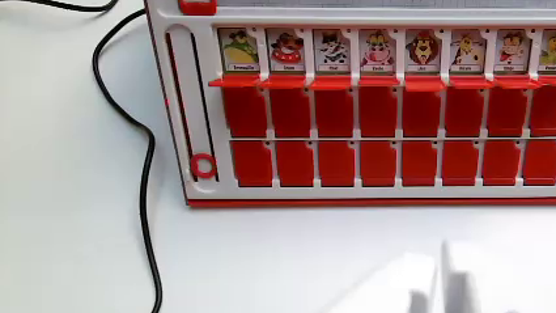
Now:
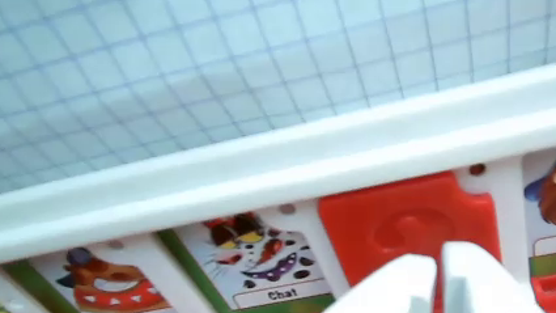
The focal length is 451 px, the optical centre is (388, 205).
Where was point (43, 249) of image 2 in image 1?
[289, 22]
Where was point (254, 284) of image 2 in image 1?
[326, 61]
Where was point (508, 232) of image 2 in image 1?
[400, 54]
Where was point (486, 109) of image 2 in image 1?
[399, 13]
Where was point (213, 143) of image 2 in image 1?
[338, 8]
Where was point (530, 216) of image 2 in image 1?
[406, 55]
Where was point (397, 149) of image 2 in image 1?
[379, 18]
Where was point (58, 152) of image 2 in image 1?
[303, 0]
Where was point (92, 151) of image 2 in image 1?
[310, 2]
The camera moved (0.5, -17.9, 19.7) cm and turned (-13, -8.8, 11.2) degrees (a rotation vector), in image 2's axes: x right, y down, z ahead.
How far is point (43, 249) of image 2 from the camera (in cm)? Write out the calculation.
Same point in image 1: (289, 22)
Lens distortion: small
Without the rotation = (289, 22) rotated by (13, 8.8, -11.2) degrees = (305, -84)
Disparity in y = -84 − 249 = -333 px
Pixels from centre = -84 − 205 = -289 px
Depth = (focal length × move down − pixels from centre × move ahead) ÷ disparity = (451 × (-17.9) − (-289) × 19.7) ÷ (-333) = (-8072.9 − (-5693.3)) ÷ (-333) = -2379.6 ÷ (-333) = 7.1 cm
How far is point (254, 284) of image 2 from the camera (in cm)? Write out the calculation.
Same point in image 1: (326, 61)
Lens distortion: small
Without the rotation = (326, 61) rotated by (13, 8.8, -11.2) degrees = (353, -49)
Disparity in y = -49 − 284 = -333 px
Pixels from centre = -49 − 205 = -254 px
Depth = (focal length × move down − pixels from centre × move ahead) ÷ disparity = (451 × (-17.9) − (-254) × 19.7) ÷ (-333) = (-8072.9 − (-5003.8)) ÷ (-333) = -3069.1 ÷ (-333) = 9.2 cm
